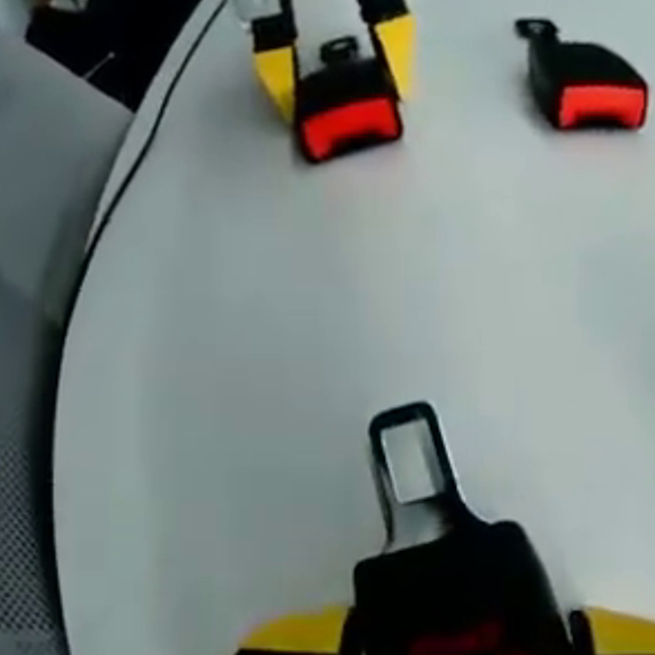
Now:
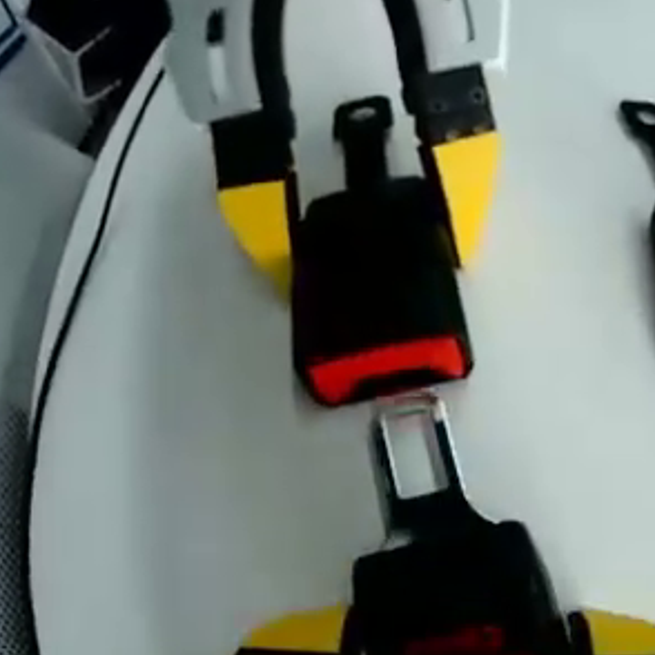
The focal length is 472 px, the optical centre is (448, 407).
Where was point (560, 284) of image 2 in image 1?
[466, 100]
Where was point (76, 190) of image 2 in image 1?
[121, 122]
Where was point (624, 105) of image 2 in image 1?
[519, 22]
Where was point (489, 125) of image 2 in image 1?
[404, 11]
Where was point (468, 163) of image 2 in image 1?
[397, 34]
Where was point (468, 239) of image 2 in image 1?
[401, 75]
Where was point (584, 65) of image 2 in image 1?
[496, 5]
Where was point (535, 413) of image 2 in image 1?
[448, 152]
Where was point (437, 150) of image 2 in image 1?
[378, 27]
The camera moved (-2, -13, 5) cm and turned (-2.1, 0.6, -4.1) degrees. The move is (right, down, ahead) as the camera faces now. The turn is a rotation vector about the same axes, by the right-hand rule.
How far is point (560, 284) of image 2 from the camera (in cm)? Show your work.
In image 1: (466, 100)
Lens distortion: too large to triangulate
Depth: about 16.1 cm
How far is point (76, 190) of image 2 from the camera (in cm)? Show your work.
In image 1: (121, 122)
Lens distortion: too large to triangulate
Depth: about 20.8 cm
